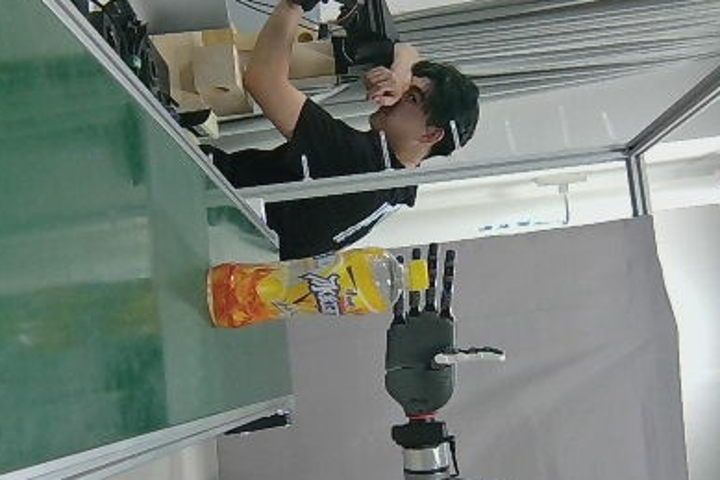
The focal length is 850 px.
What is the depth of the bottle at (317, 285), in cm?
88.0
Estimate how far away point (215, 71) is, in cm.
186.7
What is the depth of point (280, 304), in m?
0.877
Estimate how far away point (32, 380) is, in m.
0.402
